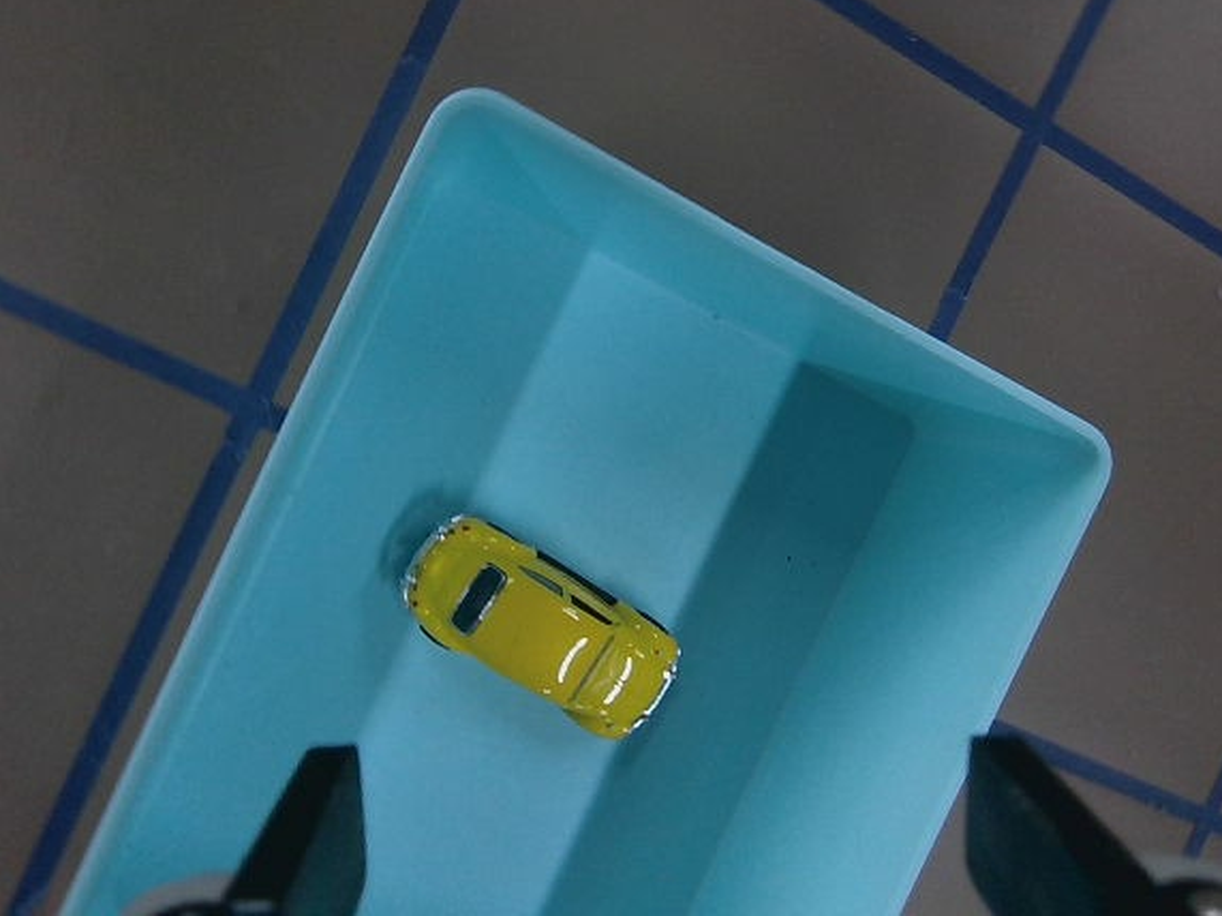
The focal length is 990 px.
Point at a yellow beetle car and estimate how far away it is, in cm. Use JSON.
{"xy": [486, 596], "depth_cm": 35.4}
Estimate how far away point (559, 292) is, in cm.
37.7
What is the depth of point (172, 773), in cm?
36.1
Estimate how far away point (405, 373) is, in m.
0.367
